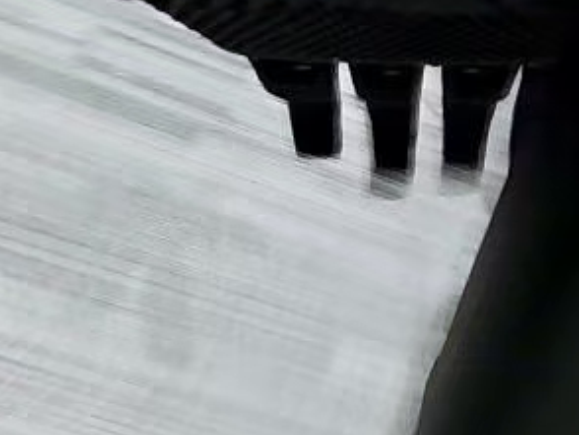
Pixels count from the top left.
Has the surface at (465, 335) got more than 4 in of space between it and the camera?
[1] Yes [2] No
2
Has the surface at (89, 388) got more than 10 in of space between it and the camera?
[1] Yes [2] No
1
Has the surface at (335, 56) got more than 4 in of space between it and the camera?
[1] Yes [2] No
2
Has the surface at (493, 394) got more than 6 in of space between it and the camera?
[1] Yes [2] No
2
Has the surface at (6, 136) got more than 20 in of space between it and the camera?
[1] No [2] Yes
2
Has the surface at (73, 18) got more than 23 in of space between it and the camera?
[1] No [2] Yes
2
